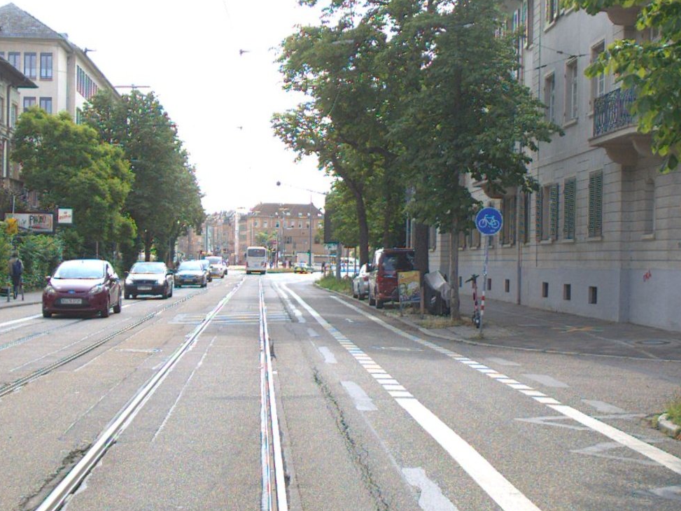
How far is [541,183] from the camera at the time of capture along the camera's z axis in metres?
37.1

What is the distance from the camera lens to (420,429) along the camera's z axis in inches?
411

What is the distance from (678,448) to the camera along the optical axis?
1002cm

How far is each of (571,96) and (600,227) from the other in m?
5.18

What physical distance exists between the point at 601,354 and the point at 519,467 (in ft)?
44.8

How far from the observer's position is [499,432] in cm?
1039

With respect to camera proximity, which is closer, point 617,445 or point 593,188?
point 617,445

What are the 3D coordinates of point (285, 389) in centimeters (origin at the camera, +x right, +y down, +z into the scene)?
(-66, 154, 1360)

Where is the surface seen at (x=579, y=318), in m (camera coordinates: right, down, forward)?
(6.43, 1.60, 30.71)

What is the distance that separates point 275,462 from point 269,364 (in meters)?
8.61

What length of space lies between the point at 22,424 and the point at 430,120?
2154 cm

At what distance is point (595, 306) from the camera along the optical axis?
30.9m

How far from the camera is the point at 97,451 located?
8987 millimetres

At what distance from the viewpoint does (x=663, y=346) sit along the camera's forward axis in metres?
23.0

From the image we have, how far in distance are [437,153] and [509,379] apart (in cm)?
1398

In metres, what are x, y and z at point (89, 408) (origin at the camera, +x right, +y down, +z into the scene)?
(-2.58, 1.50, 11.53)

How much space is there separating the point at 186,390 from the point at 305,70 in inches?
990

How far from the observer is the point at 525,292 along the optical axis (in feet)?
132

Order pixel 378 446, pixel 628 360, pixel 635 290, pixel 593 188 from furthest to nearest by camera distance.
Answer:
pixel 593 188 → pixel 635 290 → pixel 628 360 → pixel 378 446

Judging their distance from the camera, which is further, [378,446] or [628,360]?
[628,360]

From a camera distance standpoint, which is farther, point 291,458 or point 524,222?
point 524,222

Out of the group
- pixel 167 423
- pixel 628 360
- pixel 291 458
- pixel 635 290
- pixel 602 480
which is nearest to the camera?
pixel 602 480

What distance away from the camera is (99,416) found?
10.9m
